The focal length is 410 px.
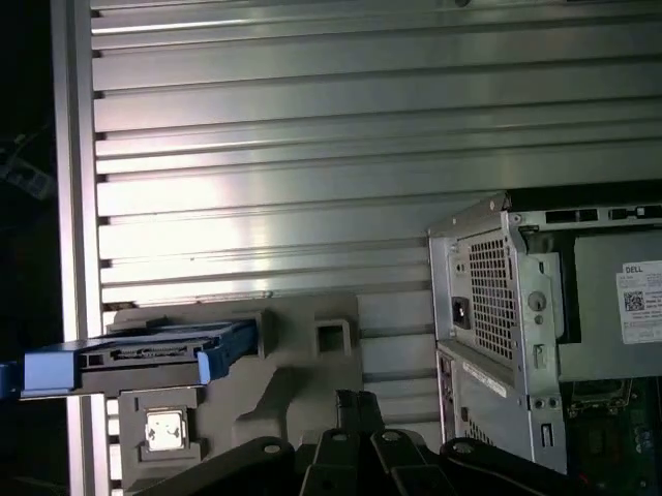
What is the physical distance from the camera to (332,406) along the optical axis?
36.0cm

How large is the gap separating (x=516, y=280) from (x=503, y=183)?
20.6 cm

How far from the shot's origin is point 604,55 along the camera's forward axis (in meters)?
0.386

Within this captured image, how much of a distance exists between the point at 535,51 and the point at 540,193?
10.16 inches

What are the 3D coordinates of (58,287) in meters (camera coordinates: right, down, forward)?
(-0.805, 0.102, 1.195)

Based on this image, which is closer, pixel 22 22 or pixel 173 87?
pixel 173 87

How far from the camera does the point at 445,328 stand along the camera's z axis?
357mm

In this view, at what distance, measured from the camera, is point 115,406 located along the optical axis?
1.198 feet

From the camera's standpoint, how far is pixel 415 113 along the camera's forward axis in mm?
382

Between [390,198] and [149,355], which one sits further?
[390,198]

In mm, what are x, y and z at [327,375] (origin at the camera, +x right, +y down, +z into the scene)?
(-3, 109, 363)

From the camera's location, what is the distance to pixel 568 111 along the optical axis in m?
0.384

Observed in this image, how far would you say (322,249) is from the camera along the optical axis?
1.232ft

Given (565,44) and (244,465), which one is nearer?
(244,465)

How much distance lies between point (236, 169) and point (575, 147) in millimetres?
319

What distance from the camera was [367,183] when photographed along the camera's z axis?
37.9cm

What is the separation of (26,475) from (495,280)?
1.500 metres

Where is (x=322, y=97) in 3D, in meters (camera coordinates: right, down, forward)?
(-0.008, -0.146, 0.382)

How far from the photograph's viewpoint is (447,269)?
0.358 m

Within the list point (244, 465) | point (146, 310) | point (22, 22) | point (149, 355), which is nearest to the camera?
point (244, 465)

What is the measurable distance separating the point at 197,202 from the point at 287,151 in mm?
95

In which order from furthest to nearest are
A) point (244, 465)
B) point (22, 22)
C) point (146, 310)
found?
point (22, 22), point (146, 310), point (244, 465)

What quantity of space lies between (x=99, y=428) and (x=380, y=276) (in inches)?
11.37
